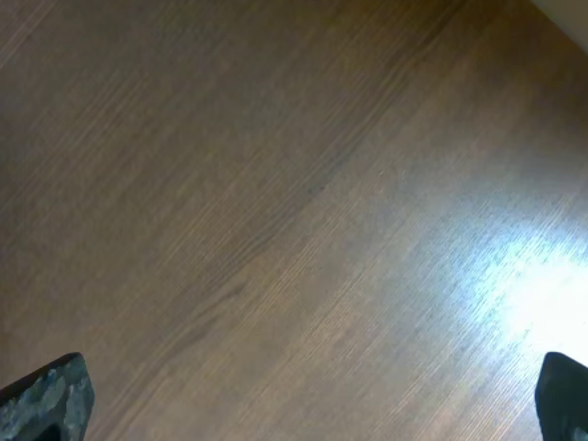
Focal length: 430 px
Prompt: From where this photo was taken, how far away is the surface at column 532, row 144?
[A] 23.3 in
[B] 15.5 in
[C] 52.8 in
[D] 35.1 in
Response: [B] 15.5 in

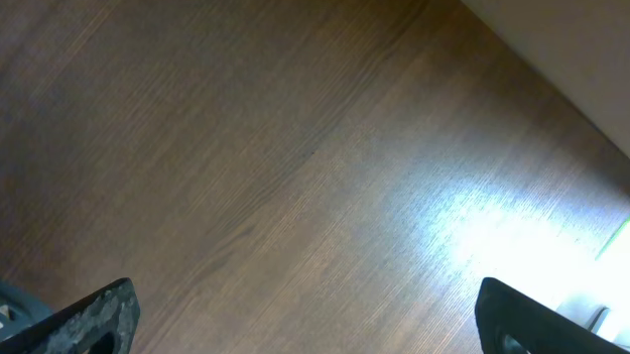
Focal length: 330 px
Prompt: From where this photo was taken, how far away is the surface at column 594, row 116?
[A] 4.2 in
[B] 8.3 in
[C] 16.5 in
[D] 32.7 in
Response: [C] 16.5 in

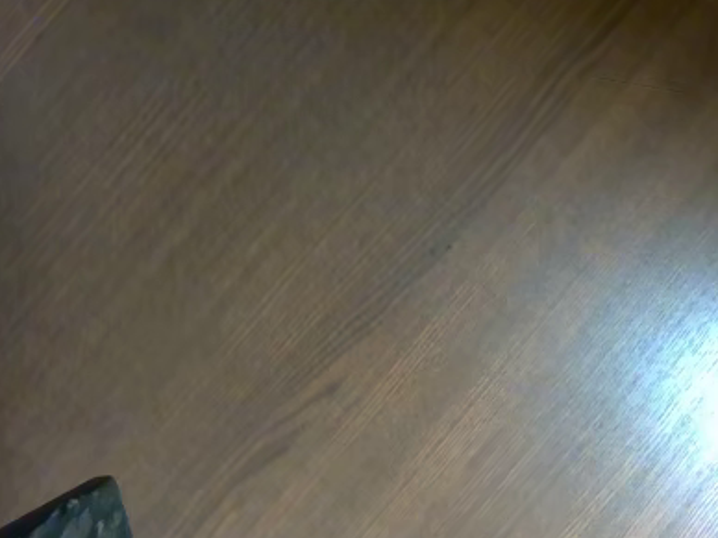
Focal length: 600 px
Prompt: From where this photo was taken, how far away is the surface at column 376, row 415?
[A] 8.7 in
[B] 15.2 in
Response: [B] 15.2 in

